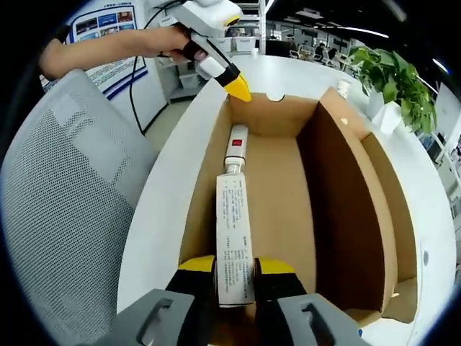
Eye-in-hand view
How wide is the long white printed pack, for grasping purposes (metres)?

0.025 m

